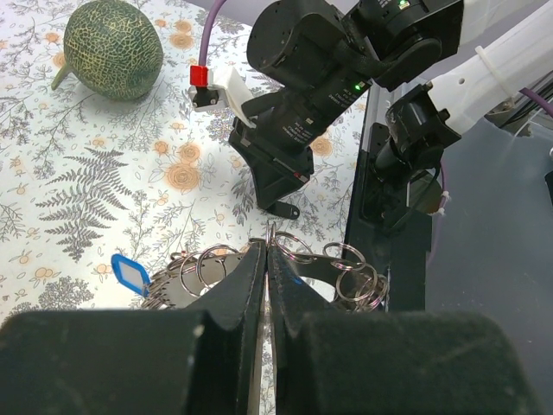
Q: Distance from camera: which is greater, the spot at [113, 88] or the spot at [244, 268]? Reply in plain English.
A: Of the pair the spot at [113, 88] and the spot at [244, 268], the one farther out is the spot at [113, 88].
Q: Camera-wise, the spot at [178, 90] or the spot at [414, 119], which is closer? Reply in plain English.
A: Of the spot at [178, 90] and the spot at [414, 119], the camera is closer to the spot at [414, 119].
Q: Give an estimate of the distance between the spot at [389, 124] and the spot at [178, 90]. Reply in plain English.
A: Measured in 3D, the distance from the spot at [389, 124] to the spot at [178, 90] is 32.0 cm.
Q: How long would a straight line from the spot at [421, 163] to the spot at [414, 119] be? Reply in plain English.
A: The actual distance between the spot at [421, 163] and the spot at [414, 119] is close to 6.1 cm.
